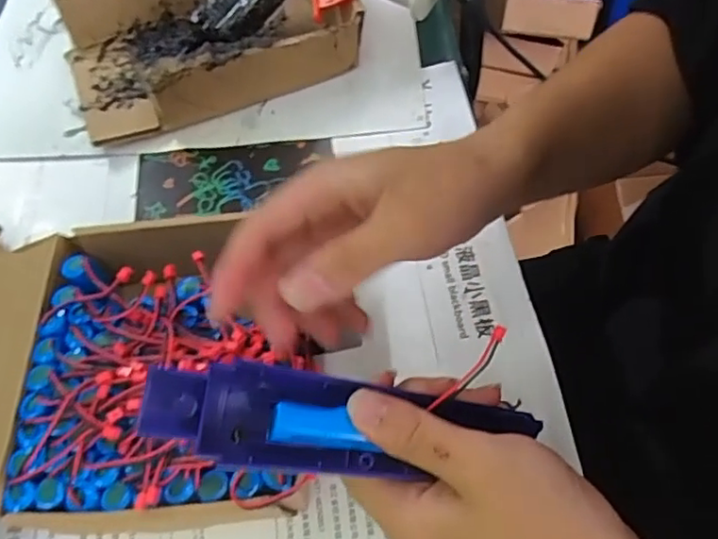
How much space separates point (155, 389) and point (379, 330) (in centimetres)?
17.0

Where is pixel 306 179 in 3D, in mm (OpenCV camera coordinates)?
(-22, -38, 264)

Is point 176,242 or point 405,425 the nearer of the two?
point 405,425

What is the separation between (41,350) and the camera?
13.48 inches

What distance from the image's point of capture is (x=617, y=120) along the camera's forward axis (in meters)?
0.315

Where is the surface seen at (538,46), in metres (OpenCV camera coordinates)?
(0.255, -0.316, 0.849)

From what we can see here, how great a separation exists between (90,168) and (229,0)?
16.8 cm

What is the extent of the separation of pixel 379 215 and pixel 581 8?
66.2cm

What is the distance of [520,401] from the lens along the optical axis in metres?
0.350

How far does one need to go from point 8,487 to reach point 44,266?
4.98 inches

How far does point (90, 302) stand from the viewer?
347 mm

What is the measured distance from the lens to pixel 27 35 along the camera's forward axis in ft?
1.727

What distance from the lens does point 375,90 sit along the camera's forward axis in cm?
49.1

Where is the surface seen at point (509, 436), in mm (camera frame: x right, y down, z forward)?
(61, 67, 247)

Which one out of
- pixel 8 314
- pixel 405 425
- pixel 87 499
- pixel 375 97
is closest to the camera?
pixel 405 425

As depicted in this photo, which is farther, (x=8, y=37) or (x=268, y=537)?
(x=8, y=37)

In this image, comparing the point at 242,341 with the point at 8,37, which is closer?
the point at 242,341

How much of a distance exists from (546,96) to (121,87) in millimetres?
342

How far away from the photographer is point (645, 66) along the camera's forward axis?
31.7cm

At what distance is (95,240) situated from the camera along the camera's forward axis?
38.0 cm

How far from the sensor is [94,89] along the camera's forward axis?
0.498 meters

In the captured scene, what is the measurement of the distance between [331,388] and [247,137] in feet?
0.887

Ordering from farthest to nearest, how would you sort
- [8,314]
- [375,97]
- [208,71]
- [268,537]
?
[375,97] > [208,71] > [8,314] > [268,537]
